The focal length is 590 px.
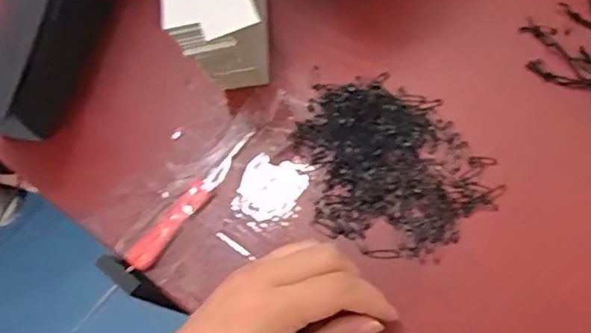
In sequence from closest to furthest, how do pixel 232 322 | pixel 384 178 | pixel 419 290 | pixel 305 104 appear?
pixel 232 322, pixel 419 290, pixel 384 178, pixel 305 104

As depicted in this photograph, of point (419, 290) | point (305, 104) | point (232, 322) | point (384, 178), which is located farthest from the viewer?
point (305, 104)

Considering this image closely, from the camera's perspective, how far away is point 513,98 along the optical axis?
0.381 metres

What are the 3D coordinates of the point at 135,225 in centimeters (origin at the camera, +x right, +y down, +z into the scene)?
(-9.6, 3.7, 39.5)

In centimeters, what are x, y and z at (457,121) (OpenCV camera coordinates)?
(10.9, -3.1, 38.3)

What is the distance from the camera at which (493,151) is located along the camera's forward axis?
1.210 feet

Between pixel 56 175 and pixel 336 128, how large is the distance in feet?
0.615

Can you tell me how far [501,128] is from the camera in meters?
0.374

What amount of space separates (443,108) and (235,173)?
0.476ft

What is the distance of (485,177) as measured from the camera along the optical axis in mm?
362

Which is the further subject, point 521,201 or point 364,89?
point 364,89

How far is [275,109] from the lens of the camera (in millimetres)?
419

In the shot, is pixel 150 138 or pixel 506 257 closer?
pixel 506 257

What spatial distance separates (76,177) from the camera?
0.419m

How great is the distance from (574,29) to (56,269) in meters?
1.210

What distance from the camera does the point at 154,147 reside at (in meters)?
0.419

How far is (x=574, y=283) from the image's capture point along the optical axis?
327 millimetres

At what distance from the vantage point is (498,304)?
1.076 ft

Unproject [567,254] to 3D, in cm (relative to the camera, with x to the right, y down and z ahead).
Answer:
(16.5, 5.4, 33.4)

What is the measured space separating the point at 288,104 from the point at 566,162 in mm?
192

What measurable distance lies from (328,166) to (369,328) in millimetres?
115

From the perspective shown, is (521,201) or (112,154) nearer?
(521,201)

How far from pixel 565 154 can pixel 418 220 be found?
106mm
